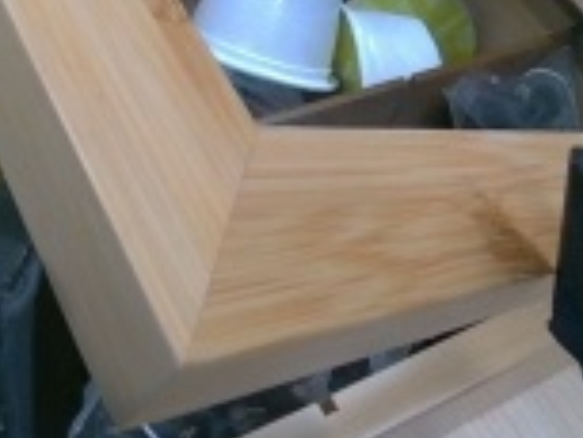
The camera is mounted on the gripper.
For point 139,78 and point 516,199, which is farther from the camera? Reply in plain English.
That would be point 516,199.
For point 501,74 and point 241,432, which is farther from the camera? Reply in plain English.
That would be point 501,74.
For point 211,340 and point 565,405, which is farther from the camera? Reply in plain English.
That would be point 565,405.
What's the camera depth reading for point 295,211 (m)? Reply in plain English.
Somewhere near 0.090 m.
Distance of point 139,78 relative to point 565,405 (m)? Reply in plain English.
Around 0.227 m, point to point.
